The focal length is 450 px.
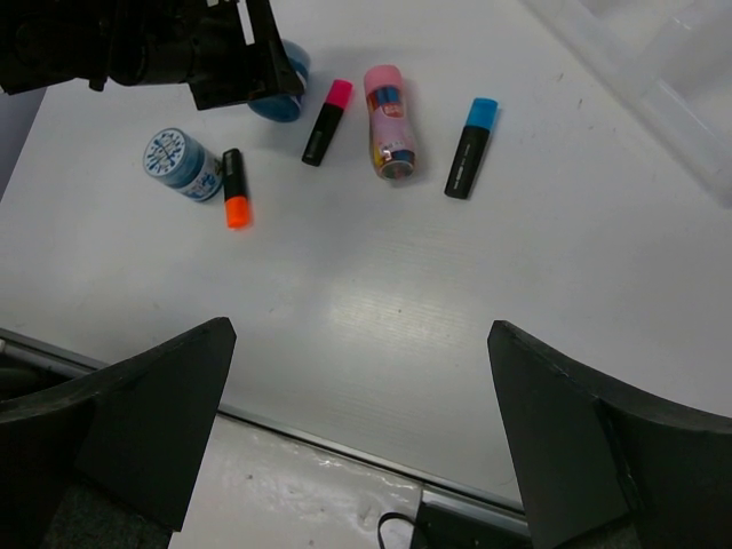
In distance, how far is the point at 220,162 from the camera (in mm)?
559

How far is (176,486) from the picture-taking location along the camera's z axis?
11.0cm

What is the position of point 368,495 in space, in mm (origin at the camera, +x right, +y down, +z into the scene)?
(-7, 203, 404)

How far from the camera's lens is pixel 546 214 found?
0.414 m

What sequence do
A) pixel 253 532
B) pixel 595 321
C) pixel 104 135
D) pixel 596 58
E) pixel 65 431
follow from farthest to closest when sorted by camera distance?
pixel 104 135
pixel 253 532
pixel 596 58
pixel 595 321
pixel 65 431

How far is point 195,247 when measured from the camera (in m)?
0.548

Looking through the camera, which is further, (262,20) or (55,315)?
(55,315)

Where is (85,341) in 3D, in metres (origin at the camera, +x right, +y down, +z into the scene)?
(-0.375, 0.090, 0.573)

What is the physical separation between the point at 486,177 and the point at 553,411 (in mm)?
376

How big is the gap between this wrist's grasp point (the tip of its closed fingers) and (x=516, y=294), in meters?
0.289

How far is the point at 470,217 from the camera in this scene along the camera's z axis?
0.439 metres

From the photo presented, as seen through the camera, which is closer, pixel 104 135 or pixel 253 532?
pixel 253 532

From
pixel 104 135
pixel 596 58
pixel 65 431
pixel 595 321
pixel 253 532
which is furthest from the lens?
pixel 104 135

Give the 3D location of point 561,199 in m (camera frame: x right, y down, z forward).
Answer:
(0.171, -0.066, 0.413)

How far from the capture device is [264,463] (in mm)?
446

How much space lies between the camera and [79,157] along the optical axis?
26.32 inches

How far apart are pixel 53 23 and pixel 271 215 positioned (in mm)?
269

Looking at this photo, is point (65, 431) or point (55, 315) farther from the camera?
point (55, 315)

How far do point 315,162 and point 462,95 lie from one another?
0.580 feet

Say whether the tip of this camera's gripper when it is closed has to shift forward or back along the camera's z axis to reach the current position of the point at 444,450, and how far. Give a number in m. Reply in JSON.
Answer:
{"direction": "forward", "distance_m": 0.244}

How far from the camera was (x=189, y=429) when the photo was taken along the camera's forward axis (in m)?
0.117

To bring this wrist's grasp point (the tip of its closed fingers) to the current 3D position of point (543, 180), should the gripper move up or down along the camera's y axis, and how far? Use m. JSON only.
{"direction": "up", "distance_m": 0.105}

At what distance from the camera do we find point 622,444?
0.068 m

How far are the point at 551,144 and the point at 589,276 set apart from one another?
0.133 m

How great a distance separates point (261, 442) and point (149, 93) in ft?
1.716

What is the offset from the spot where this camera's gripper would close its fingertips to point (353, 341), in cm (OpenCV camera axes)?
(-1.6, 5.1, 29.9)

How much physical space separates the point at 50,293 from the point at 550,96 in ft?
2.233
